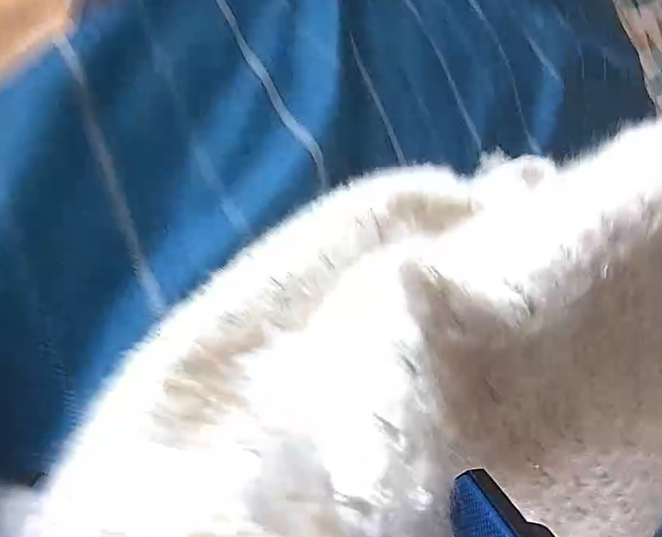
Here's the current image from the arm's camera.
Next, the distance between the spot at pixel (82, 304) and the spot at pixel (148, 18).
A. 18 cm
B. 11 cm
C. 4 cm
D. 7 cm

B

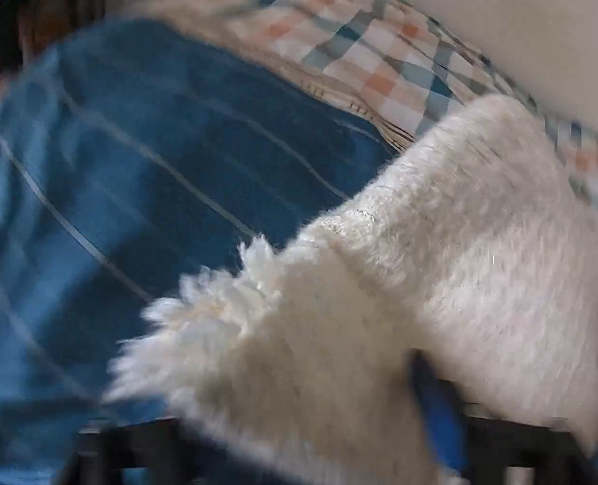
Next, the distance between the spot at pixel (391, 26) and the spot at pixel (523, 65).
A. 17 cm
B. 34 cm
C. 24 cm
D. 48 cm

B

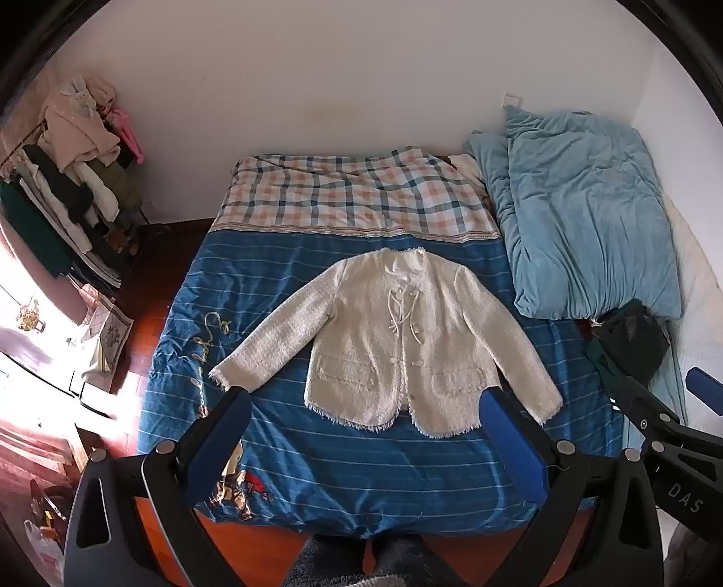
Next, the distance between the spot at pixel (511, 253) and the spot at pixel (144, 345).
A. 173 cm
B. 96 cm
C. 53 cm

A

